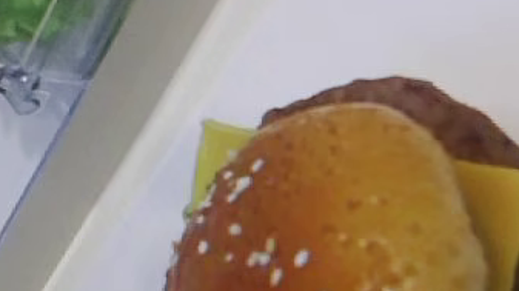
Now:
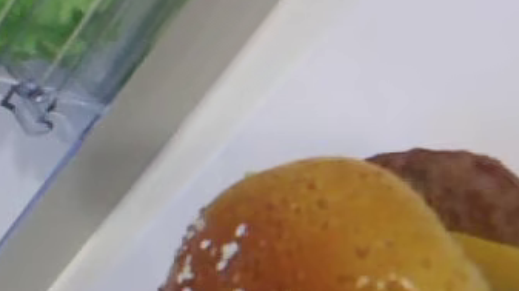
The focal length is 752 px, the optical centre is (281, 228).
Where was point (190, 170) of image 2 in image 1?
[175, 134]
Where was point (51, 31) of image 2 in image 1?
[27, 13]
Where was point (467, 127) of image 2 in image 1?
[419, 60]
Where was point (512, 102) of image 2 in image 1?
[458, 31]
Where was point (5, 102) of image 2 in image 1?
out of view
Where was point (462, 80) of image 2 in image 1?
[412, 16]
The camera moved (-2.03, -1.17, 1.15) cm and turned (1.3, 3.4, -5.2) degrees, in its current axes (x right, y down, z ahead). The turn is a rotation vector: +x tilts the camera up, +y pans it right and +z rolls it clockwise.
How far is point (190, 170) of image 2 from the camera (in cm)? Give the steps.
Same point in image 1: (175, 134)
Lens distortion: small
With the camera's turn undone = (175, 134) rotated by (-1.3, -3.4, 5.2) degrees = (138, 139)
Shift in x = 138 - 190 = -52 px
Pixels from centre = 138 - 281 = -143 px
Depth = (focal length · move right - pixels from centre · move ahead) / shift = (752 · (-2.03) - (-143) · 1.15) / (-52) = (-1526.56 - (-164.45)) / (-52) = -1362.11 / (-52) = 26.2 cm
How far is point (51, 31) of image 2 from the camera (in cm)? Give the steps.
Same point in image 1: (27, 13)
Lens distortion: small
With the camera's turn undone = (27, 13) rotated by (-1.3, -3.4, 5.2) degrees = (-2, 3)
Shift in x = -2 - 51 = -53 px
Pixels from centre = -2 - 281 = -283 px
Depth = (focal length · move right - pixels from centre · move ahead) / shift = (752 · (-2.03) - (-283) · 1.15) / (-53) = (-1526.56 - (-325.45)) / (-53) = -1201.11 / (-53) = 22.7 cm
